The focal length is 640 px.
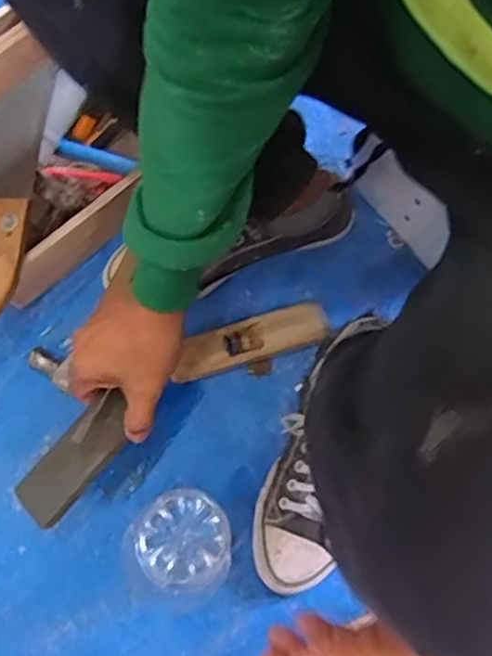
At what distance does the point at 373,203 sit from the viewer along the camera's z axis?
747mm

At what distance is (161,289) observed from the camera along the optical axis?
0.48m

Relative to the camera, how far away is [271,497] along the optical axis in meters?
0.66

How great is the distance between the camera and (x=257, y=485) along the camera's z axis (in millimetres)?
685

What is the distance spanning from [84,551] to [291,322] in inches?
12.61

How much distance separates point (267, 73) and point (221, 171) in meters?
0.07

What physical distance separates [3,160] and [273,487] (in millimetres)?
445

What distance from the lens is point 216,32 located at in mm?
360

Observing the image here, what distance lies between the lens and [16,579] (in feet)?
2.17

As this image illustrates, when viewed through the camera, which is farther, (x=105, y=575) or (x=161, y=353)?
(x=105, y=575)

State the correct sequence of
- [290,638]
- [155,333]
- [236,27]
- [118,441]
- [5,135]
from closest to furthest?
1. [236,27]
2. [290,638]
3. [155,333]
4. [118,441]
5. [5,135]

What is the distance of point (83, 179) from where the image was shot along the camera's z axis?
27.60 inches

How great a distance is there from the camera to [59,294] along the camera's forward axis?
0.72m

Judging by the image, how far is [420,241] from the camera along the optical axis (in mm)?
698

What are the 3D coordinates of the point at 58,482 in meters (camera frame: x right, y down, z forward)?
(-0.171, 0.139, 0.586)

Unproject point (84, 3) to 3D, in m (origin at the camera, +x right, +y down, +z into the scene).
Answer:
(-0.115, -0.231, 0.431)

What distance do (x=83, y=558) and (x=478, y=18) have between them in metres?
0.60

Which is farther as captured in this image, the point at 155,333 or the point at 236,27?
the point at 155,333

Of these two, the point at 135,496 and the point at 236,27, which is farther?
the point at 135,496

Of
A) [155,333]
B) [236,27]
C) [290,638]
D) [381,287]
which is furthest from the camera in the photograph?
[381,287]

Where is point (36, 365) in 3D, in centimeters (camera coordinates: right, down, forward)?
(-22.7, 3.9, 68.7)

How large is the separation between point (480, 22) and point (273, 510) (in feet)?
1.58

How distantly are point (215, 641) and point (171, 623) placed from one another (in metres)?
0.05
